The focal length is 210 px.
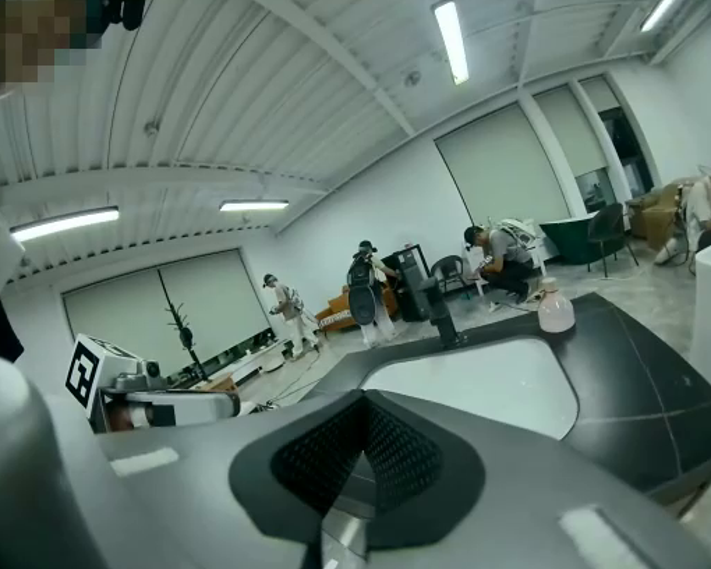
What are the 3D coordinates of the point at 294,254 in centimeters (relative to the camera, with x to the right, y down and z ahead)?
(-143.7, -71.1, 490.5)

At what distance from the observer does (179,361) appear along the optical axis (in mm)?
2960

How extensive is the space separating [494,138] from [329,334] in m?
4.66

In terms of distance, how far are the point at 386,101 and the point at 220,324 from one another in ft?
14.71

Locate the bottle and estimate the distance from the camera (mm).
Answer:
(555,308), 312 mm

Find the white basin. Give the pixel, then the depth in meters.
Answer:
[484,380], 0.359 meters

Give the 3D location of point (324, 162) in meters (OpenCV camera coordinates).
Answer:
(-0.528, -1.985, 3.172)

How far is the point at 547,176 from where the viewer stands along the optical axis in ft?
7.27

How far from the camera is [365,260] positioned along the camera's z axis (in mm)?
2570

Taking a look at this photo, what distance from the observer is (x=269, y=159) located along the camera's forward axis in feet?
8.29

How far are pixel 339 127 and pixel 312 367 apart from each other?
3338 mm

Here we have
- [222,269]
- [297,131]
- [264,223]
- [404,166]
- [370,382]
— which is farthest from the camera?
[264,223]

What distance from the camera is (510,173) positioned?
250.2 centimetres

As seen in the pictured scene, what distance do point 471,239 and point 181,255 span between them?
4632 mm

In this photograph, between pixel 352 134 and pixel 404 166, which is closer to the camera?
pixel 352 134

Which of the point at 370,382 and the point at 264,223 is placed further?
the point at 264,223

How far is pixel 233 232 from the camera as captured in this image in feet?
13.80

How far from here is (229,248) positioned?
410.6 centimetres

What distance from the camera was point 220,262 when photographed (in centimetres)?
399.4
